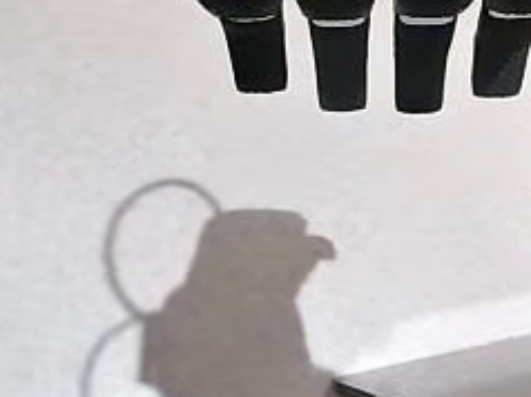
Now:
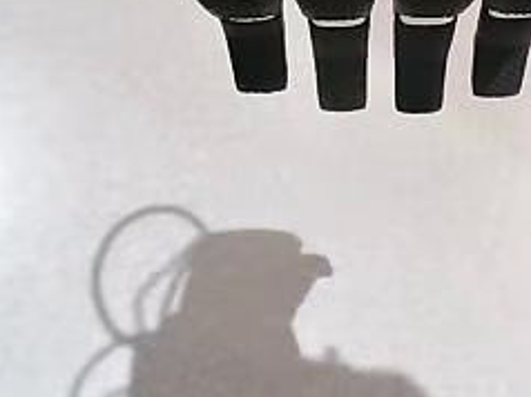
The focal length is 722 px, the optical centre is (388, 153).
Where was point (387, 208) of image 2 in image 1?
[205, 61]
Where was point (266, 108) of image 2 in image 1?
[49, 3]
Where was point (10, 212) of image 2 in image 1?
out of view
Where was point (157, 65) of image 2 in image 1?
out of view
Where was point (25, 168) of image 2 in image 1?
out of view
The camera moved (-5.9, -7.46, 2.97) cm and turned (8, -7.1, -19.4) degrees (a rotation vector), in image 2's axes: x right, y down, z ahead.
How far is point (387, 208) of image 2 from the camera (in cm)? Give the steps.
In image 1: (205, 61)
Lens distortion: small
Without the rotation = (205, 61) rotated by (-8, 7.1, 19.4) degrees = (321, 123)
Shift in y = 123 − 208 = -85 px
Pixels from centre = 123 − 153 = -30 px
Depth = (focal length × move down − pixels from centre × move ahead) ÷ shift = (722 × (-7.46) − (-30) × 2.97) ÷ (-85) = (-5386.12 − (-89.1)) ÷ (-85) = -5297.02 ÷ (-85) = 62.3 cm
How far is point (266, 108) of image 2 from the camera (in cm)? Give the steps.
In image 1: (49, 3)
Lens distortion: small
Without the rotation = (49, 3) rotated by (-8, 7.1, 19.4) degrees = (206, 27)
Shift in y = 27 − 108 = -81 px
Pixels from centre = 27 − 153 = -126 px
Depth = (focal length × move down − pixels from centre × move ahead) ÷ shift = (722 × (-7.46) − (-126) × 2.97) ÷ (-81) = (-5386.12 − (-374.22)) ÷ (-81) = -5011.9 ÷ (-81) = 61.9 cm
